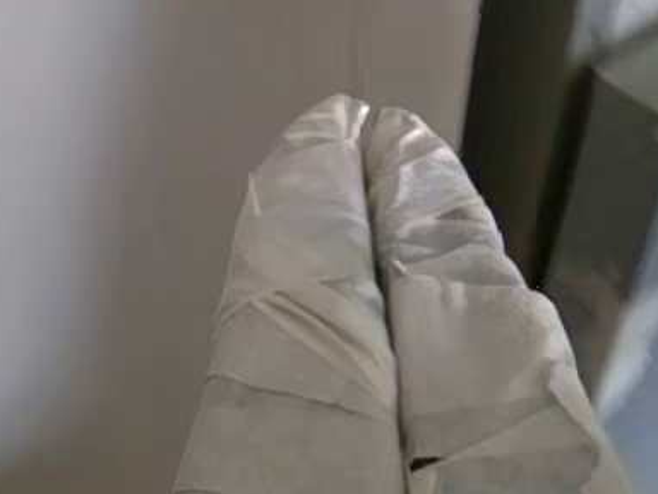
The picture puts the spot at (372, 67) at a depth of 16.2 inches.
Seen from the camera, the spot at (88, 434) lies at a depth of 17.1 inches.
From where the picture was taken, the spot at (487, 78) is about 19.1 inches away.
Measured from the camera, the spot at (602, 198) is 19.1 inches away.
